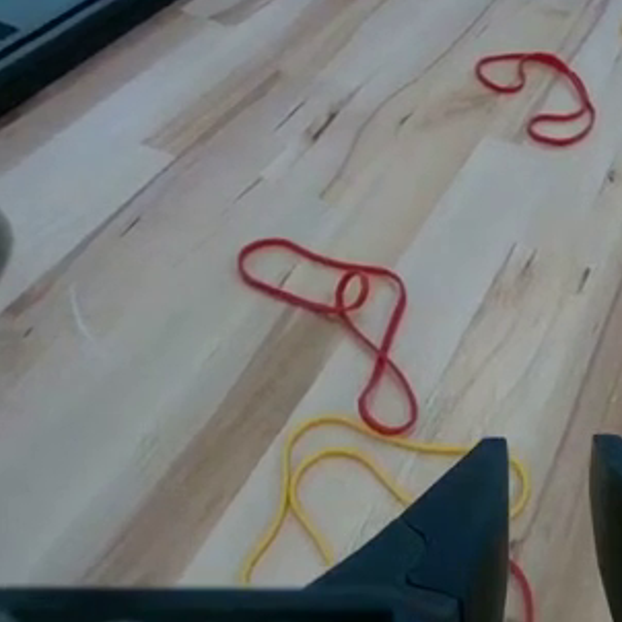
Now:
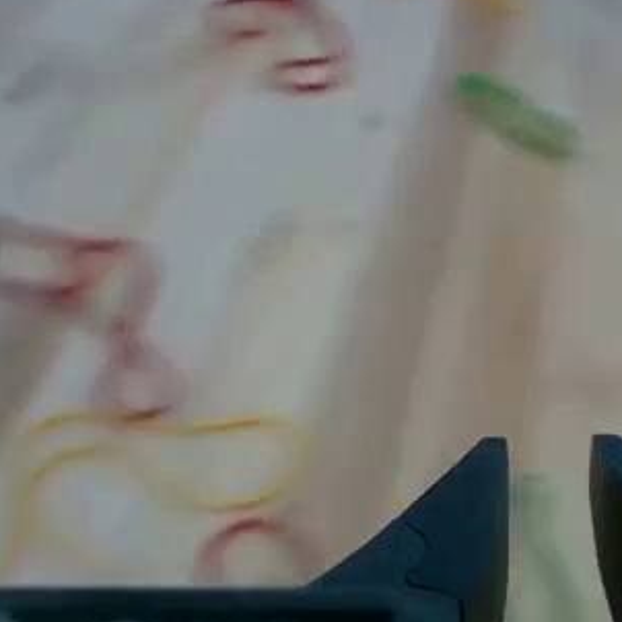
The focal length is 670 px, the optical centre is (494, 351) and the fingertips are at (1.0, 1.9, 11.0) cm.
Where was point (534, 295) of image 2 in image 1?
out of view
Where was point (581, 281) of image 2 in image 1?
out of view
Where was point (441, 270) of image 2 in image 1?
out of view
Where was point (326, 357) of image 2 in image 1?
[555, 400]
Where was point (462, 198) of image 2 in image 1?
out of view
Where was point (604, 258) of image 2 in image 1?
out of view
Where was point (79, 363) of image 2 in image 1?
[345, 374]
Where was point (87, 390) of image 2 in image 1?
[349, 399]
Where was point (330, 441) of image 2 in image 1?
[553, 483]
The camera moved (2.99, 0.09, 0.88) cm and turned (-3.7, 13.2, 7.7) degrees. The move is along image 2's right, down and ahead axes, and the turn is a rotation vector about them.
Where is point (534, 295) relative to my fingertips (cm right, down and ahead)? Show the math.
Same point in image 1: out of view, so can't triangulate
Depth by eye ~ 29.8 cm
Right of the camera = (x - centre x) * depth / focal length = (534 - 494) * 29.8 / 670 = 1.8 cm
Down from the camera = (y - centre y) * depth / focal length = (295 - 351) * 29.8 / 670 = -2.5 cm
Offset = (right, down, depth) - fingertips = (1.8, -2.5, 29.8) - (1.0, 1.9, 11.0) = (0.8, -4.4, 18.8) cm
Would the fingertips close on that exact spot? no
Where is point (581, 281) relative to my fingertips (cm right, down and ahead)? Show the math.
Same point in image 1: out of view, so can't triangulate
Depth by eye ~ 30.9 cm
Right of the camera = (x - centre x) * depth / focal length = (581 - 494) * 30.9 / 670 = 4.0 cm
Down from the camera = (y - centre y) * depth / focal length = (281 - 351) * 30.9 / 670 = -3.2 cm
Offset = (right, down, depth) - fingertips = (4.0, -3.2, 30.9) - (1.0, 1.9, 11.0) = (3.0, -5.1, 19.9) cm
Would the fingertips close on that exact spot? no
